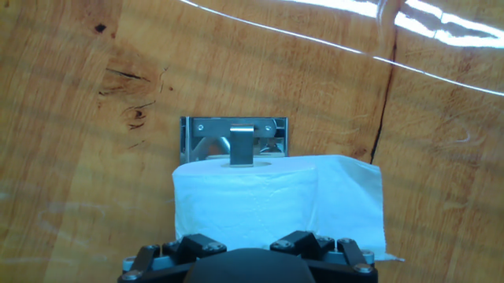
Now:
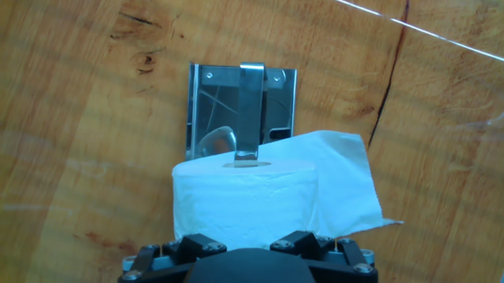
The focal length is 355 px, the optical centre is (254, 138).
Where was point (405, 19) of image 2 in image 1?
[394, 60]
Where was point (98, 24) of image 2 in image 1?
[86, 82]
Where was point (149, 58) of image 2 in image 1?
[139, 113]
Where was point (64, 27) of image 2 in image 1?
[51, 86]
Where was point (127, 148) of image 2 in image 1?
[122, 204]
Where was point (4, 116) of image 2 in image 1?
out of view
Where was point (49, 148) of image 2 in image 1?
[43, 208]
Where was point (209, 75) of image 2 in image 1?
[200, 127]
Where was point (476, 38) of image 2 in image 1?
[465, 75]
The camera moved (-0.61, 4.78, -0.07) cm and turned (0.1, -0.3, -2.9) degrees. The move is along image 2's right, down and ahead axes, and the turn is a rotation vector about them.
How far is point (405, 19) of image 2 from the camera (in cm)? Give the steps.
Match in image 1: (394, 60)
Lens distortion: small
Corrected for the turn = (394, 60) rotated by (-0.1, 0.3, 2.9) degrees = (400, 68)
Shift in y = 68 - 19 = 49 px
Pixels from centre = 68 - 138 = -70 px
Depth = (focal length * move down - pixels from centre * move ahead) / shift = (355 * 4.78 - (-70) * (-0.07)) / 49 = (1696.9 - 4.9) / 49 = 1692 / 49 = 34.5 cm
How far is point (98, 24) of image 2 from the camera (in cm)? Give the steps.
Match in image 1: (86, 82)
Lens distortion: small
Corrected for the turn = (86, 82) rotated by (-0.1, 0.3, 2.9) degrees = (91, 74)
Shift in y = 74 - 24 = 50 px
Pixels from centre = 74 - 138 = -64 px
Depth = (focal length * move down - pixels from centre * move ahead) / shift = (355 * 4.78 - (-64) * (-0.07)) / 50 = (1696.9 - 4.48) / 50 = 1692.42 / 50 = 33.8 cm
